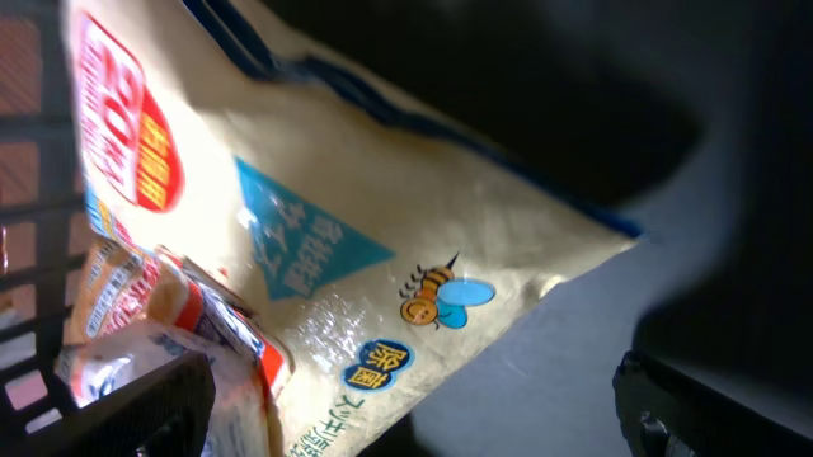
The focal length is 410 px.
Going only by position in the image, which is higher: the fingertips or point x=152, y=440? the fingertips
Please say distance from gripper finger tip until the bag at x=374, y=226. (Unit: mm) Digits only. 39
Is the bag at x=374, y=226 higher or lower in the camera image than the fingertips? higher
